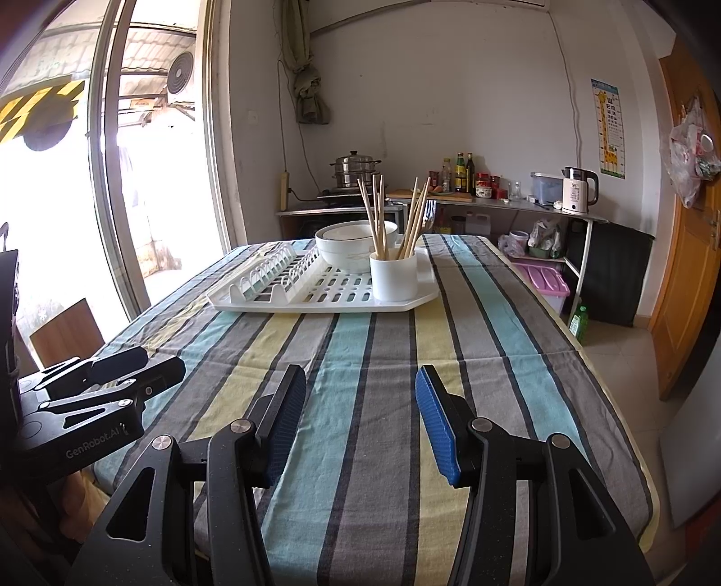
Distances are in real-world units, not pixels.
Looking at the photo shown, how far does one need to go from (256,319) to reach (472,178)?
1.584 metres

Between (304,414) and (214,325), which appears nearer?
(304,414)

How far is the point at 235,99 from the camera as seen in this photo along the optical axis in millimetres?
1035

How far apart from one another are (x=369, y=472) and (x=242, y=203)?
1395 millimetres

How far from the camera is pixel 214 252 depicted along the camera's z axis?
56.76 inches

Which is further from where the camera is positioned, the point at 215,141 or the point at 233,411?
the point at 215,141

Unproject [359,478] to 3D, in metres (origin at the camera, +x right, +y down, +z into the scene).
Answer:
(0.001, 0.128, 0.173)

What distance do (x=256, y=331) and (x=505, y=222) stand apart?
168.8cm

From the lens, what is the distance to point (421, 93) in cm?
136.2

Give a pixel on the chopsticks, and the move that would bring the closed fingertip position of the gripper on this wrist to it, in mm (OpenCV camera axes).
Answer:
(409, 225), offset (77, -154, 277)

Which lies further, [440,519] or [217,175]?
[217,175]

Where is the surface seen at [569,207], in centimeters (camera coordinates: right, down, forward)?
(104.5, -47.2, 101.6)

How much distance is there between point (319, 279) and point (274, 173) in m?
1.241

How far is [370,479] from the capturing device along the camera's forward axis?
17.2 cm

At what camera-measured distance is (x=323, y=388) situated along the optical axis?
0.858 feet

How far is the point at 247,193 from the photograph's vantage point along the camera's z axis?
1285 mm

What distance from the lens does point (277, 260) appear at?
0.642 meters

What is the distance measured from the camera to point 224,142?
1.116m
